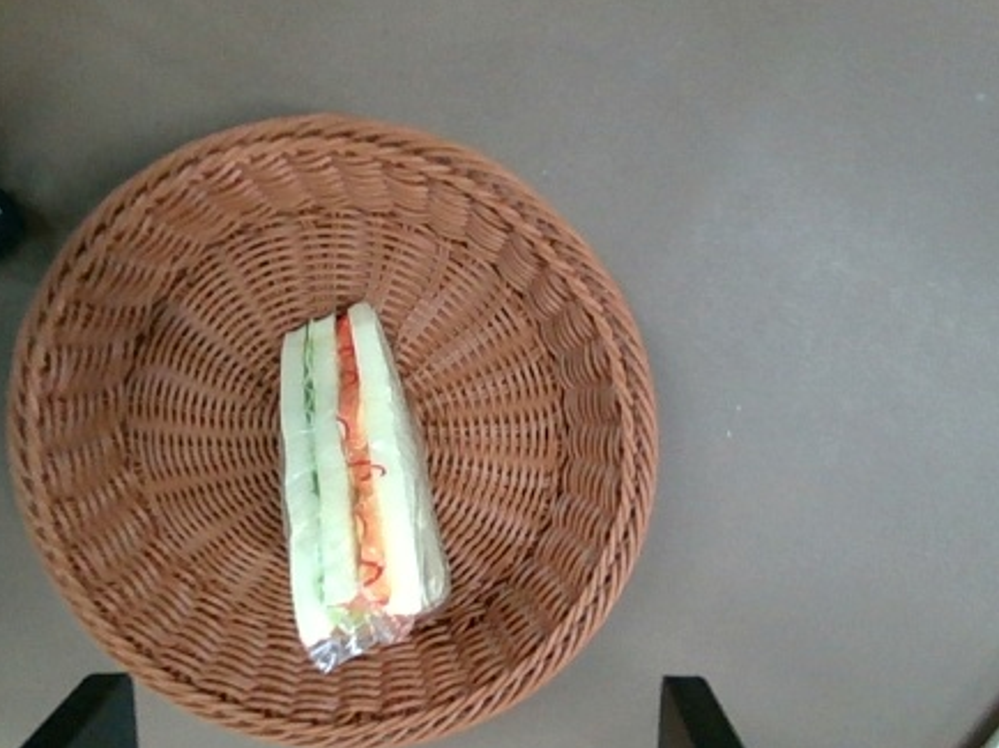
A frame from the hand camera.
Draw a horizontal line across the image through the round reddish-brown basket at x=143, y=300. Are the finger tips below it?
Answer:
Yes
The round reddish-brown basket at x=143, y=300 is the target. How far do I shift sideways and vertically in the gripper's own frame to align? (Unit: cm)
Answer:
14.1 cm to the left, 5.7 cm up
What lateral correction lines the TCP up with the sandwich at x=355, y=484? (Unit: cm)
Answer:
3.3 cm to the left
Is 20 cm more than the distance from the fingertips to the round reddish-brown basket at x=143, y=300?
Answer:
No
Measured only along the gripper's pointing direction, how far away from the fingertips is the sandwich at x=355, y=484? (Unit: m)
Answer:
Around 0.196 m
